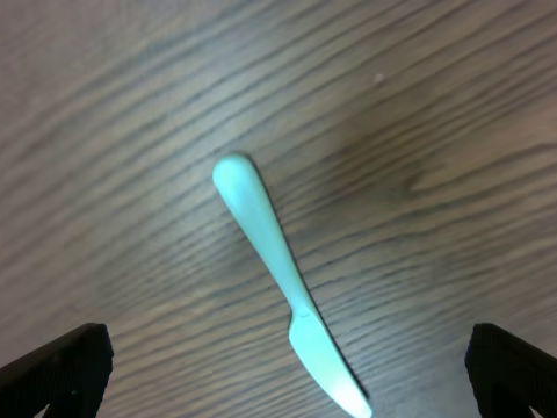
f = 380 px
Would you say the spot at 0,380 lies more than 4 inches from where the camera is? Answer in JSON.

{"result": false}

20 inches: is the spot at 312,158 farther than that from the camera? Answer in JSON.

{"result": false}

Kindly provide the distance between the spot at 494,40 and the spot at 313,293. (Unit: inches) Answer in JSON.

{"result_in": 6.2}

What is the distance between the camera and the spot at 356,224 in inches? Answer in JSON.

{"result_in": 7.9}

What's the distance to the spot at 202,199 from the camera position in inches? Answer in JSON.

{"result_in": 8.0}

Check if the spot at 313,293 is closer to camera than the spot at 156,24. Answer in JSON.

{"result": false}

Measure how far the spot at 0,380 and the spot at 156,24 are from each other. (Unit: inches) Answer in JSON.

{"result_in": 6.5}

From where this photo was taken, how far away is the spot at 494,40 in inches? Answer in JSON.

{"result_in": 6.9}

